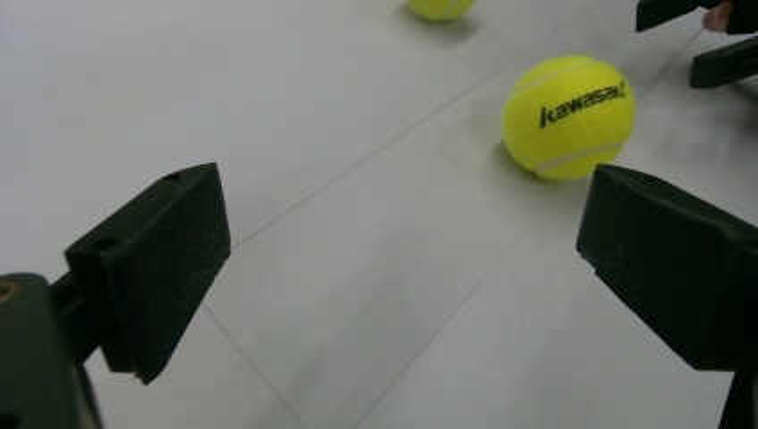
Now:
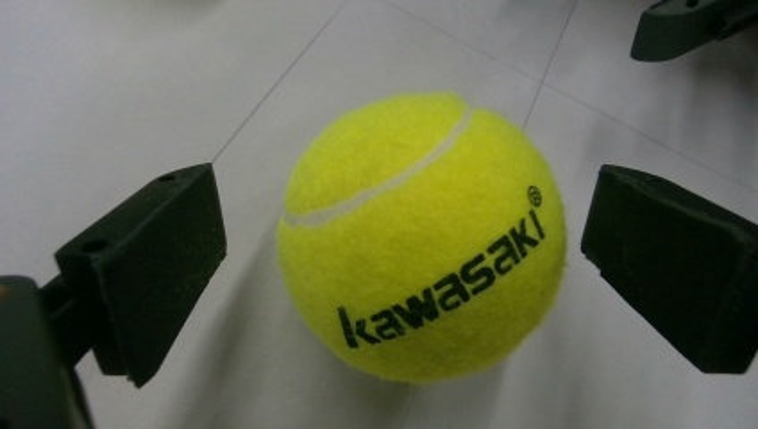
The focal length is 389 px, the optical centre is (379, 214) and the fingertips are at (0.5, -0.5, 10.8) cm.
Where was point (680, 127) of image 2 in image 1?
[728, 144]
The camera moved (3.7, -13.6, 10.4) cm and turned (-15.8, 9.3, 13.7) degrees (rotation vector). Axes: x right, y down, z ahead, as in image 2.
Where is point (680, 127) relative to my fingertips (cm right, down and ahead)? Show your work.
Match in image 1: (728, 144)
Lens distortion: small
Without the rotation = (728, 144) rotated by (15.8, -9.3, -13.7) degrees = (622, -35)
Disparity in y = -35 − 127 = -162 px
Pixels from centre = -35 − 214 = -249 px
Depth = (focal length × move down − pixels from centre × move ahead) ÷ disparity = (389 × (-13.6) − (-249) × 10.4) ÷ (-162) = (-5290.4 − (-2589.6)) ÷ (-162) = -2700.8 ÷ (-162) = 16.7 cm
Right of the camera ≈ 13.1 cm
Down from the camera ≈ -3.8 cm
From the fingertips = (right, down, depth) − fingertips = (13.1, -3.8, 16.7) − (0.5, -0.5, 10.8) = (12.6, -3.3, 5.9) cm
If I closed now, would that point be between the fingertips? no
